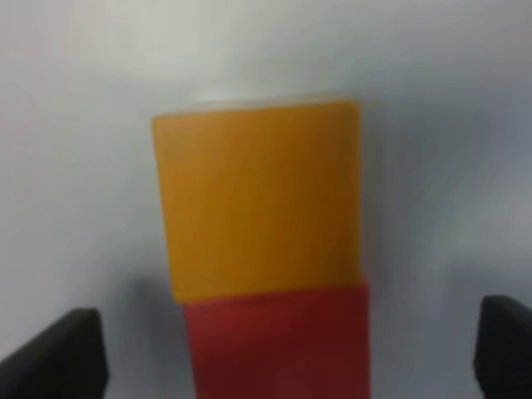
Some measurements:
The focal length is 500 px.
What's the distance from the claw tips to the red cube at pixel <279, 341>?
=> Approximately 0.2 inches.
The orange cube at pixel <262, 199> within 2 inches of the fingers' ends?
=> Yes.
